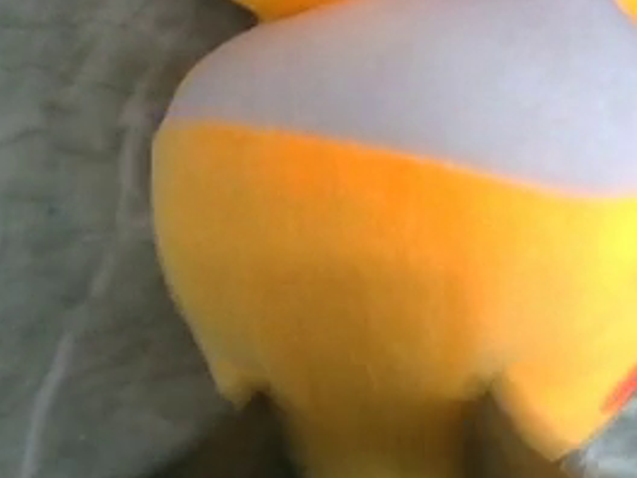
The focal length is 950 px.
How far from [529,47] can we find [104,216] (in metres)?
0.10

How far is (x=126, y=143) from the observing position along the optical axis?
18.5 centimetres

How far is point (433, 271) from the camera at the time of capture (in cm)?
11.5

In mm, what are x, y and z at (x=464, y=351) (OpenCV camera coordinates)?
(19, 14, 118)

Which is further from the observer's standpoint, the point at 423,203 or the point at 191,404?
the point at 191,404

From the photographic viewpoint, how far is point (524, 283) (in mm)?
115

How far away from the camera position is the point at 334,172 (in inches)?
4.59

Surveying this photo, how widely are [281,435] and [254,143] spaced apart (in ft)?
0.14

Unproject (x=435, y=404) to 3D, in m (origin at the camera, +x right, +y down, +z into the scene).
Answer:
(0.015, 0.022, 0.122)

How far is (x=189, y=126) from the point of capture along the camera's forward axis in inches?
5.15

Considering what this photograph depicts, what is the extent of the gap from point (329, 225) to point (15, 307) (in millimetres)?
87

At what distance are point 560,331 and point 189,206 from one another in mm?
52

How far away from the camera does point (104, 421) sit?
0.19 metres

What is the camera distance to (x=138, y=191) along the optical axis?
0.616 ft

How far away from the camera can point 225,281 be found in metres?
0.13

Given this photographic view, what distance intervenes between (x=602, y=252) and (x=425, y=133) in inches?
1.07

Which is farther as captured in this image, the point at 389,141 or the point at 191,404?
the point at 191,404

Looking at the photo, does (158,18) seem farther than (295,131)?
Yes

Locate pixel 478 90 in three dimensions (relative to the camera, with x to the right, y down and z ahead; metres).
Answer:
(0.020, -0.018, 0.116)

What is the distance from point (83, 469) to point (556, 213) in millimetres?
119

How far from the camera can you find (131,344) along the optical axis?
0.630ft
